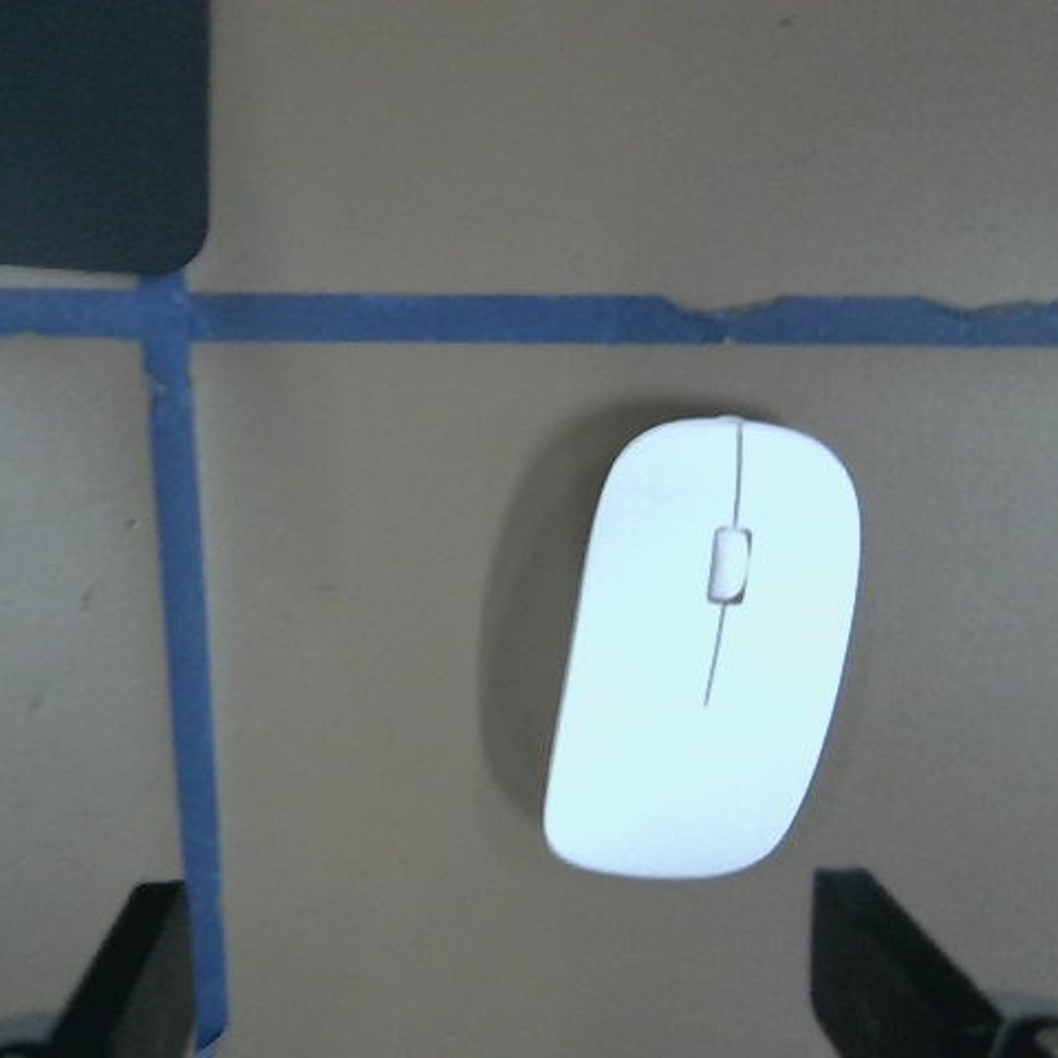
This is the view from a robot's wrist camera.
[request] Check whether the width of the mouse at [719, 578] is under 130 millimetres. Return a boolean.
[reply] true
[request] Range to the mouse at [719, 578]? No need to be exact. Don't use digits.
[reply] two hundred two millimetres
